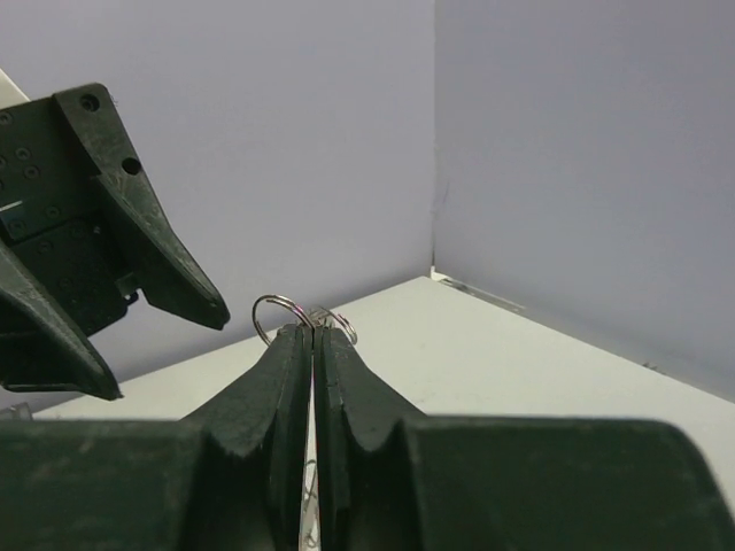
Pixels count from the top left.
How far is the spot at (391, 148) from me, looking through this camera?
About 88.3 centimetres.

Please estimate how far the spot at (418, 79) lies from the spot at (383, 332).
The distance is about 44.2 centimetres.

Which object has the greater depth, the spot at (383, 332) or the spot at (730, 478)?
That's the spot at (383, 332).

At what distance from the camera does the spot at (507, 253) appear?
89.8 centimetres or so.

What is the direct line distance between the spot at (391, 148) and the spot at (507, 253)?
Roughly 27.4 centimetres.

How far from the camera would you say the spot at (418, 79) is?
87.5 centimetres or so.

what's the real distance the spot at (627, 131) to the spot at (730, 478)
Around 42.1 centimetres, point to point.

